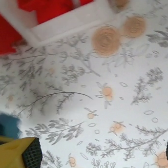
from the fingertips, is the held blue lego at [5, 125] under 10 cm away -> no
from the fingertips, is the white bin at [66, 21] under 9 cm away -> no
